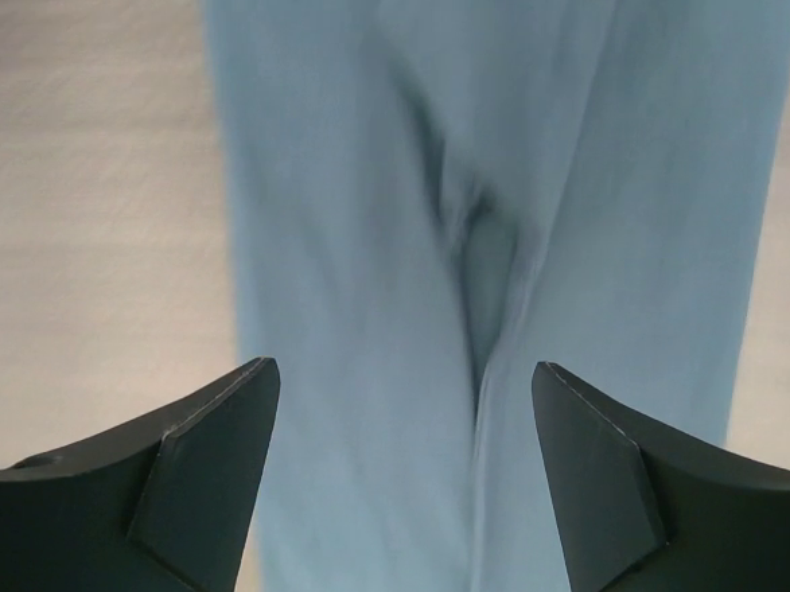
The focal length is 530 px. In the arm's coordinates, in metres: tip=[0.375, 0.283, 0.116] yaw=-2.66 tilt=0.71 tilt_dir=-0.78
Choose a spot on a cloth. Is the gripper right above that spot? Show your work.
Cloth: pixel (487, 183)
Spot straight below the gripper: (458, 309)
Gap right in the image ~ 0.011 m
Gap up in the image ~ 0.056 m
Image right, in the arm's axes = (cos(yaw), sin(yaw)) = (cos(-2.66), sin(-2.66)) = (-0.886, -0.463)
Image up, in the arm's axes = (-sin(yaw), cos(yaw)) = (0.463, -0.886)
Move = gap right * image right + gap up * image up = 0.011 * (-0.886, -0.463) + 0.056 * (0.463, -0.886) = (0.016, -0.055) m
New position = tip + move = (0.375, 0.283) + (0.016, -0.055) = (0.391, 0.228) m
Length of the move = sqrt(0.016**2 + (-0.055)**2) = 0.057 m
Lined up (within 0.02 m)? 0.057 >= 0.02, so no
